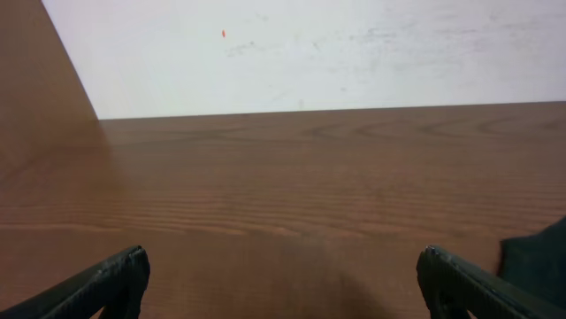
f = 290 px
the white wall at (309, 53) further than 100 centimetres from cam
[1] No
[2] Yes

[1] No

